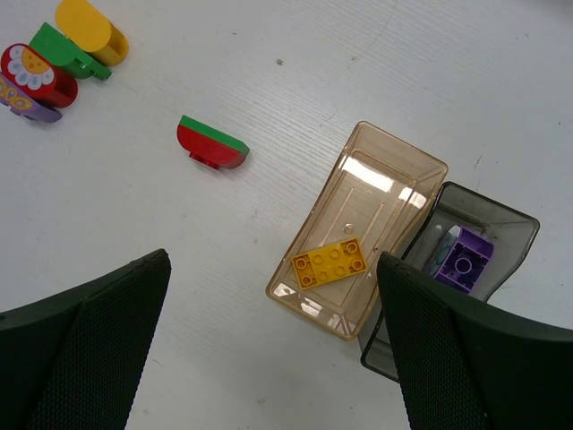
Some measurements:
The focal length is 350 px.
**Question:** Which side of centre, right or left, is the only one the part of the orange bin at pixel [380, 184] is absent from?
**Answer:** Left

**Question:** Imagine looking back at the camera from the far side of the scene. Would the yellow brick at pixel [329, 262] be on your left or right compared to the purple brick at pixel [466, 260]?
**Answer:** Right

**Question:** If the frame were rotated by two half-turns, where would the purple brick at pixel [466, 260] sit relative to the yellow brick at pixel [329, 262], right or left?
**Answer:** Right

